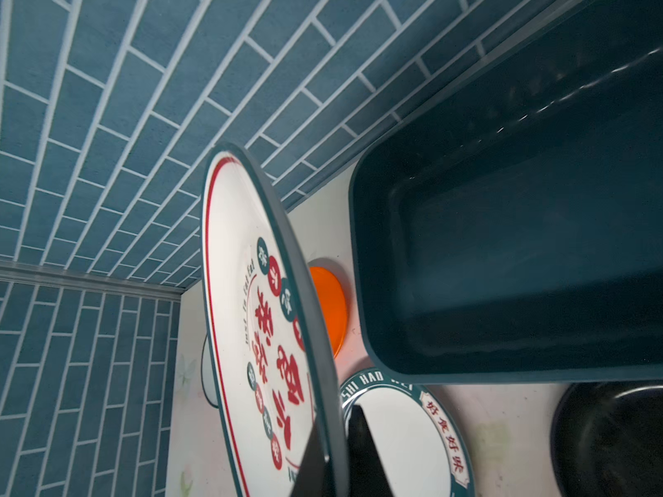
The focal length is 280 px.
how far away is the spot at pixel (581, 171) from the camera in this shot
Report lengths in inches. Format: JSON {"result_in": 9.8}
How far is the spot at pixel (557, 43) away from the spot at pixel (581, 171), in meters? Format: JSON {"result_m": 0.105}
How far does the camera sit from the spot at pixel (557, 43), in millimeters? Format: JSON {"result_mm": 245}
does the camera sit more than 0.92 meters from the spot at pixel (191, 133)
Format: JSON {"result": false}
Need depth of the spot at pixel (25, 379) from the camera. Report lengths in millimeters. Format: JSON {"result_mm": 586}
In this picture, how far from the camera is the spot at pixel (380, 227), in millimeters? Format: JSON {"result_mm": 351}
